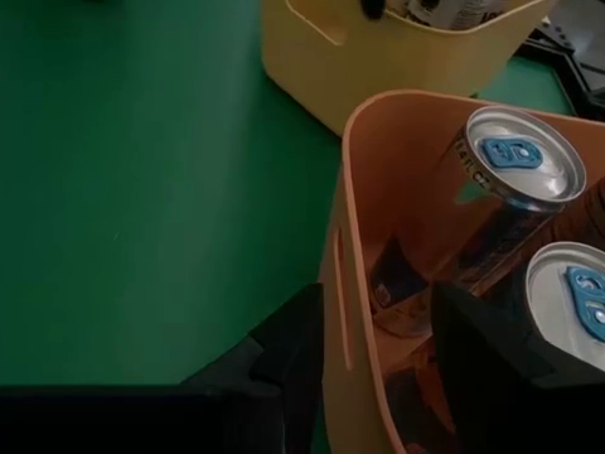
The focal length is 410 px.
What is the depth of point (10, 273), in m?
0.215
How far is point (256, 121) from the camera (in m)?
0.331
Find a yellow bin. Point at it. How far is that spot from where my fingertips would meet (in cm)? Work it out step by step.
Where the fingertips would meet: pixel (369, 298), depth ≈ 10.9 cm
Yellow bin: pixel (340, 57), depth ≈ 27.7 cm
Ahead = object depth - fingertip depth = 27.7 - 10.9 = 16.8 cm
Right of the fingertips ≈ -0.3 cm
Down from the fingertips ≈ -13.5 cm
Distance = √(ahead² + right² + down²) = √(16.8² + (-0.3)² + (-13.5)²) = 21.6 cm
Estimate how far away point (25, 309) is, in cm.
20.6
